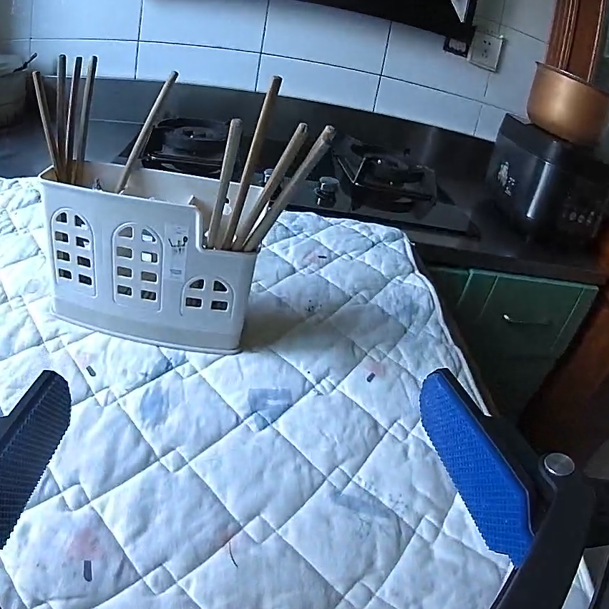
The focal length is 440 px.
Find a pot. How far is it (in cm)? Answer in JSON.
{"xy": [563, 105], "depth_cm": 72.0}
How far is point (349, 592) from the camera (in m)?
0.212
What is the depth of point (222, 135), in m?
0.954
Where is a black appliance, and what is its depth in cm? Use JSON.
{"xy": [551, 186], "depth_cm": 75.0}
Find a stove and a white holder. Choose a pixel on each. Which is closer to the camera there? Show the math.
Stove: pixel (368, 182), depth ≈ 90.6 cm
White holder: pixel (134, 266), depth ≈ 36.2 cm
Depths: 36.2 < 90.6
Closer to the camera: white holder
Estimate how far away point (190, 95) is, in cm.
111.9
